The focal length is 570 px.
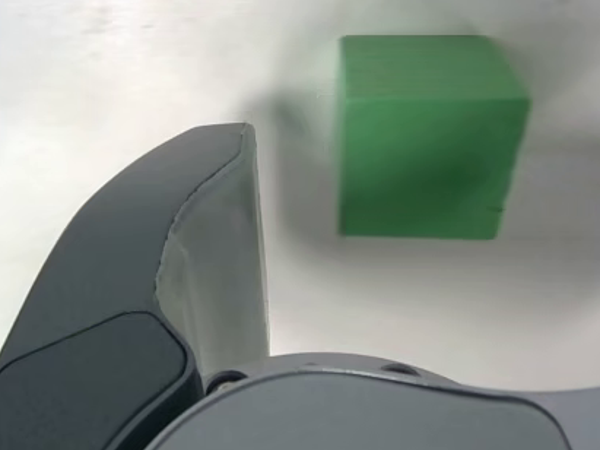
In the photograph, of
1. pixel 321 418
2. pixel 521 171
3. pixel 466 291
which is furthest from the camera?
pixel 466 291

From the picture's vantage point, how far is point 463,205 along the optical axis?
0.139 m

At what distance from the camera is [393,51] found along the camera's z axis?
0.146 m

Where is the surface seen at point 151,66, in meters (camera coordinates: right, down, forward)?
(-0.044, -0.047, 0.162)

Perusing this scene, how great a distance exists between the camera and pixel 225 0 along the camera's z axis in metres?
0.150

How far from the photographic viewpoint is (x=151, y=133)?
0.176 m

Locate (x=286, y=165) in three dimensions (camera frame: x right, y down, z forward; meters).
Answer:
(-0.005, -0.019, 0.183)

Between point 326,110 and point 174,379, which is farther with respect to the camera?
point 326,110

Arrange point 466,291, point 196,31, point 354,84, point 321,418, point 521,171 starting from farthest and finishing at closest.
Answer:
point 466,291, point 521,171, point 196,31, point 354,84, point 321,418

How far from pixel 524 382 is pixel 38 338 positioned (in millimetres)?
223

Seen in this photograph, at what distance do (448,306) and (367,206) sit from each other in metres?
0.096

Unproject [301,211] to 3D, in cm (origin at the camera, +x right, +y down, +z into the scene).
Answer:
(0.0, -0.5, 19.5)

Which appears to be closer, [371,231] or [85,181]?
[371,231]

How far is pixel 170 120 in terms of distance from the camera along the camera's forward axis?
173mm

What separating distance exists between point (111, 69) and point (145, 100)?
0.044ft

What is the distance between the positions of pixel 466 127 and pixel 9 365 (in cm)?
10.1

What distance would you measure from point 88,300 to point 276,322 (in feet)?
0.508

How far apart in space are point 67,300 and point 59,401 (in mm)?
16

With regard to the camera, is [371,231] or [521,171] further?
[521,171]

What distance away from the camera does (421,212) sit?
141 millimetres

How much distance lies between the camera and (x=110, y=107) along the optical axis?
170 millimetres

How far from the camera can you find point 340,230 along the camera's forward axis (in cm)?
14.6

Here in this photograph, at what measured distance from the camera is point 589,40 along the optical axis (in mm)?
157
